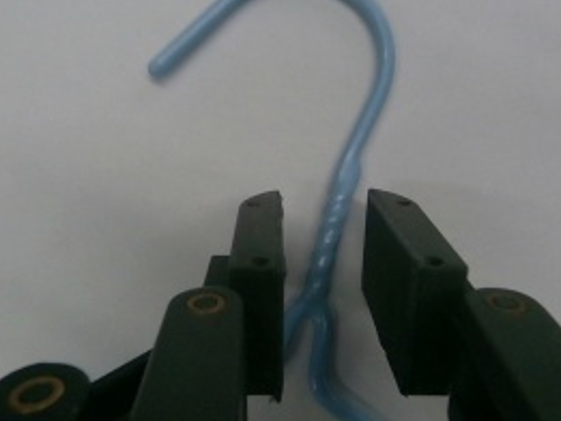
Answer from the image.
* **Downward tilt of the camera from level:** 82°
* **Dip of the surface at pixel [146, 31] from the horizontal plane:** 0°
